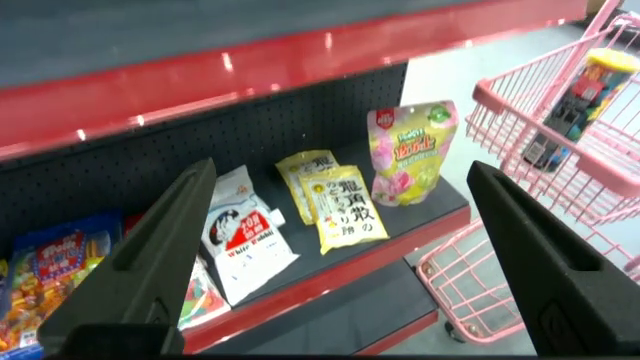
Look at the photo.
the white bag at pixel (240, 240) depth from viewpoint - 22.4 inches
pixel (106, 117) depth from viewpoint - 9.2 inches
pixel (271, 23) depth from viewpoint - 10.6 inches
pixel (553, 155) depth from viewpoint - 22.8 inches
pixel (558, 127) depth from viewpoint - 22.0 inches
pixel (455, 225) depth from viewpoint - 26.6 inches
